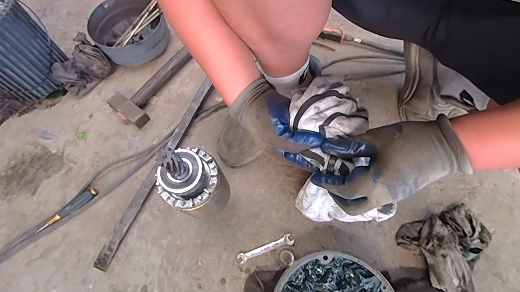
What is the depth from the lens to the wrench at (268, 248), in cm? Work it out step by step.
Opposite edges: (237, 259), (293, 239)
Physical size across the view ≈ 11.9 cm
Size in the image = √((293 - 237)² + (259 - 239)²) = 59 px
Focal length ≈ 260 px
Depth = focal length × physical size / size in the image = 260 × 11.9 / 59 = 52.4 cm
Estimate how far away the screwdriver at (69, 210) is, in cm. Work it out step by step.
Opposite edges: (34, 233), (97, 190)
Physical size across the view ≈ 16.2 cm
Size in the image = √((97 - 34)² + (233 - 190)²) = 76 px
Depth = focal length × physical size / size in the image = 260 × 16.2 / 76 = 55.4 cm
